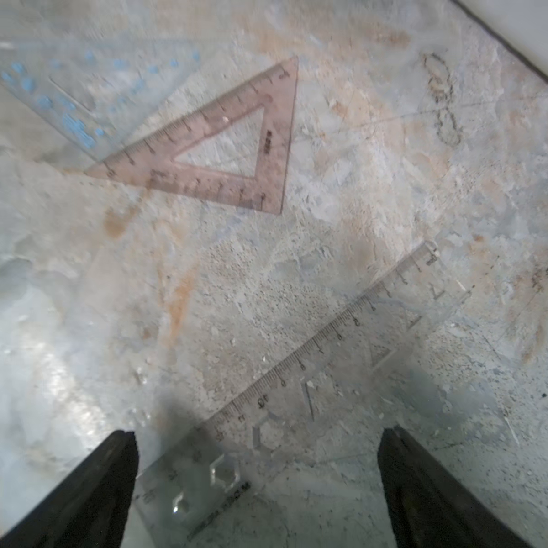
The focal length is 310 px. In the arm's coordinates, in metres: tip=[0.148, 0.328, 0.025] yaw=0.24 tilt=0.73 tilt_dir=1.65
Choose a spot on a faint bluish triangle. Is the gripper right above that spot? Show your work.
Faint bluish triangle: at (72, 94)
Spot straight below the gripper: (245, 428)
Offset right in the picture ≈ -0.084 m
Offset up in the picture ≈ 0.135 m
Picture right, in the arm's axes = (cos(yaw), sin(yaw)) = (cos(0.24), sin(0.24)) = (0.971, 0.238)
Picture up, in the arm's axes = (-sin(yaw), cos(yaw)) = (-0.238, 0.971)
Move = offset right · picture right + offset up · picture up = -0.084 · (0.971, 0.238) + 0.135 · (-0.238, 0.971) = (-0.114, 0.111) m
Goal = tip + move = (0.148, 0.328) + (-0.114, 0.111) = (0.034, 0.439) m
Length of the move = √((-0.114)² + 0.111²) = 0.159 m
Lined up (within 0.02 m)? 0.159 ≥ 0.02, so no
